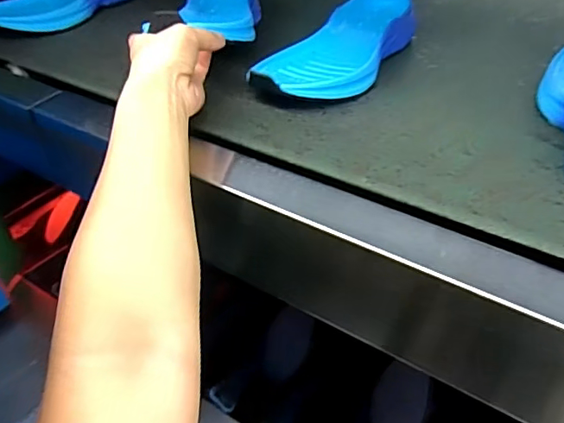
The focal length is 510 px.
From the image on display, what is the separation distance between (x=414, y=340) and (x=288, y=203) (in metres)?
0.273

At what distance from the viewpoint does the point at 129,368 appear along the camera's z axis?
23.2cm

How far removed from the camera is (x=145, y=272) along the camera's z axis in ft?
0.879

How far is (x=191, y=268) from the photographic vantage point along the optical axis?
29.7 cm

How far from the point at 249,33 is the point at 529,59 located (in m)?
0.283

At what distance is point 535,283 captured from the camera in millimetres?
275

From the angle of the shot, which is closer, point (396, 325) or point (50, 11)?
point (396, 325)

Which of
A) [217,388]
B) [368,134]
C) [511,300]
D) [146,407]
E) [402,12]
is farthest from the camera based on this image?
[217,388]

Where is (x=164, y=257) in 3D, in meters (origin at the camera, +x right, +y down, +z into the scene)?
(-0.064, 0.026, 0.280)

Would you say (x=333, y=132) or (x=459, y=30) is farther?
(x=459, y=30)

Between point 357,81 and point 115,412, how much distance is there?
35.4 cm

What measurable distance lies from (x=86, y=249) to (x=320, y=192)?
162 mm

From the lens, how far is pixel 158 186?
313 mm

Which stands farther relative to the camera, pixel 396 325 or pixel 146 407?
pixel 396 325

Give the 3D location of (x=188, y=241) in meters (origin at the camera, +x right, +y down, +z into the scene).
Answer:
(-0.056, 0.018, 0.309)

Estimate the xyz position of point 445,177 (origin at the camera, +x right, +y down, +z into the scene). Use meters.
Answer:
(0.120, -0.024, 0.370)

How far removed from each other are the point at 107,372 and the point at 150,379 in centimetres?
1.9

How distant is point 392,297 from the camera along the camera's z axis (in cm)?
54.8

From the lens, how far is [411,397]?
0.673 m

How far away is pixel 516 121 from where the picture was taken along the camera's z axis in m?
0.427

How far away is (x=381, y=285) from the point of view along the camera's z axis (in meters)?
0.552

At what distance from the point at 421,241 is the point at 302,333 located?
49.7 cm

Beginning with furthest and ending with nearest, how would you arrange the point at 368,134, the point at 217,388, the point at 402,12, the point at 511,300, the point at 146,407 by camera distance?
the point at 217,388, the point at 402,12, the point at 368,134, the point at 511,300, the point at 146,407
